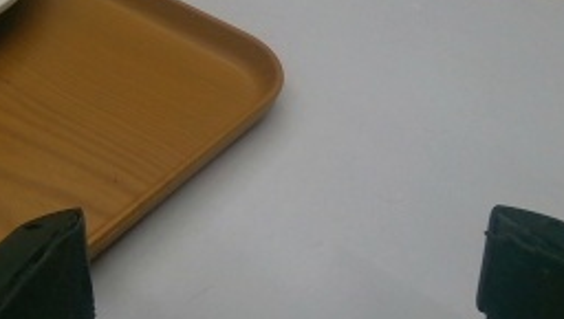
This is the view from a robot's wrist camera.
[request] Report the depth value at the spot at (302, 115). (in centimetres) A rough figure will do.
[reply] around 21 centimetres
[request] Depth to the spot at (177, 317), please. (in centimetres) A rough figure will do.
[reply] around 13 centimetres
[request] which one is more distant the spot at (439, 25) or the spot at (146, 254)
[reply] the spot at (439, 25)
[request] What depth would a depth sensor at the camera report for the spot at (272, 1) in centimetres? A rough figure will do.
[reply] around 28 centimetres
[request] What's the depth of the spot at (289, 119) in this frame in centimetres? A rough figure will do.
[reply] around 21 centimetres
